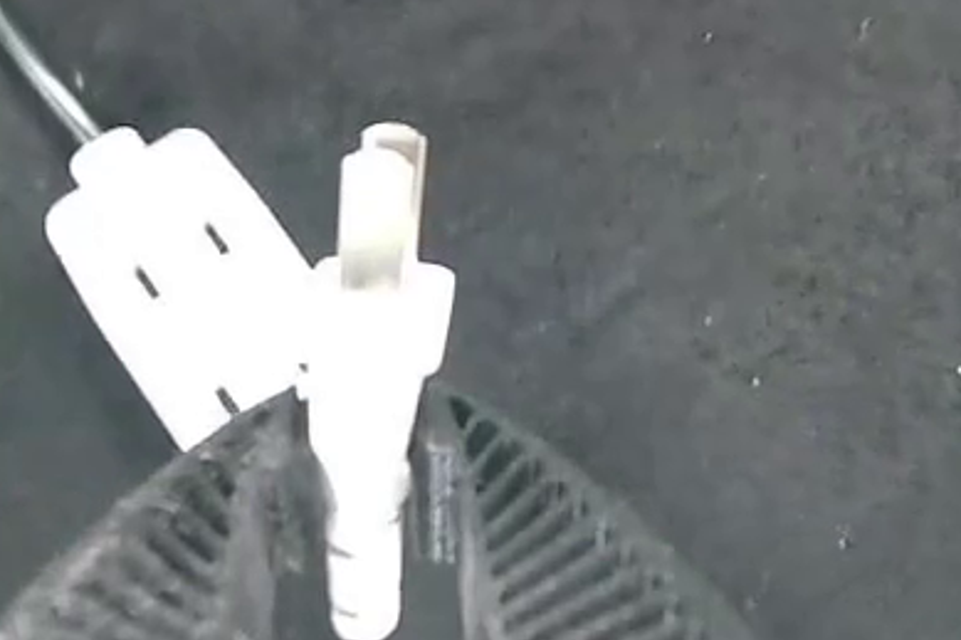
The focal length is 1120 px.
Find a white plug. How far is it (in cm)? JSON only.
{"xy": [384, 305], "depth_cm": 11.3}
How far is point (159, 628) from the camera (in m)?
0.09
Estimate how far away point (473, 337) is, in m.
0.19
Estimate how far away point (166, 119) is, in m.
0.19
